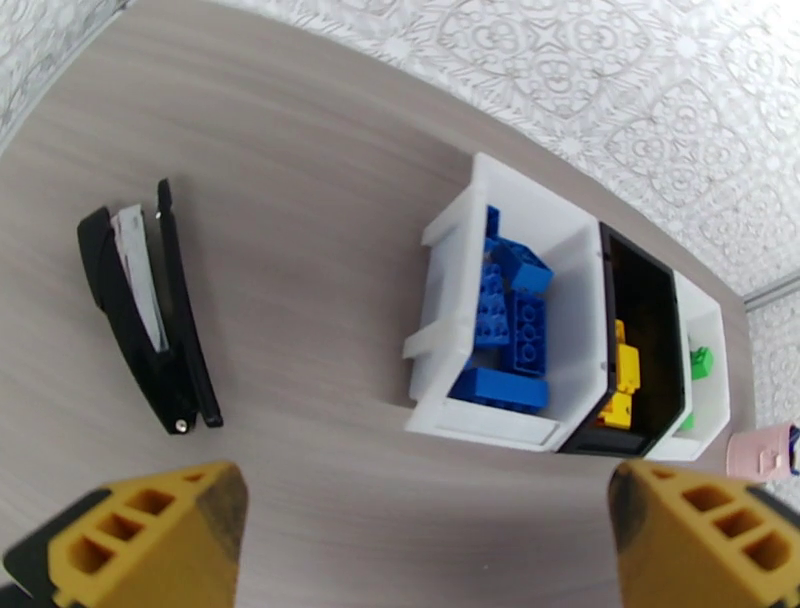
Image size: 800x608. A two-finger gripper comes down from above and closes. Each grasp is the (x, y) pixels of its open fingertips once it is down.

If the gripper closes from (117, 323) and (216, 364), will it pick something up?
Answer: No

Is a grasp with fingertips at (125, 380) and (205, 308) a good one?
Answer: Yes

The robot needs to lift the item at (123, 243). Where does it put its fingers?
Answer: [[93, 333], [206, 300]]

